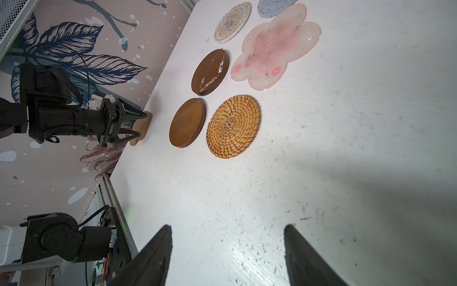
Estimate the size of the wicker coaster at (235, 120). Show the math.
Actual size ≈ 10.6 cm
Edge pixels: (216, 155), (251, 96)
Size in the image = √((251 − 216)² + (155 − 96)²) = 69 px
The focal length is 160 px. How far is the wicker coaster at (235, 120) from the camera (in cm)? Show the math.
Depth = focal length × actual size / size in the image = 160 × 10.6 / 69 = 24.6 cm
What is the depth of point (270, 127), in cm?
22.4
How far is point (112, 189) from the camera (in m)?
0.50
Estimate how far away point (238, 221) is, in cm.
20.4
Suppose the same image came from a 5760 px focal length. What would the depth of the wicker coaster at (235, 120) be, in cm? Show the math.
Depth = focal length × actual size / size in the image = 5760 × 10.6 / 69 = 884.9 cm
